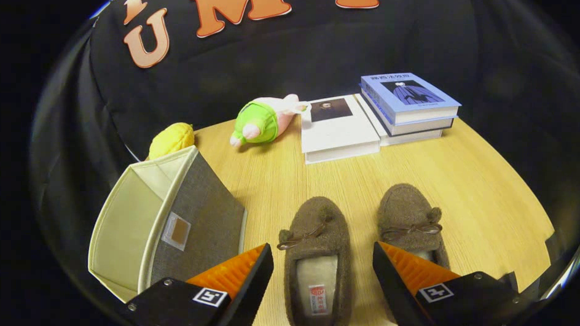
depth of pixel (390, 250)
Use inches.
4.5 inches
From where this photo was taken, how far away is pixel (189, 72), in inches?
25.6 inches
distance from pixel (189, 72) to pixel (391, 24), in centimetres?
77.8 centimetres
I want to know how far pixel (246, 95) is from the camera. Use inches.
28.6 inches
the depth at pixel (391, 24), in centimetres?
47.3 centimetres
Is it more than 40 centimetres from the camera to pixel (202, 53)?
yes
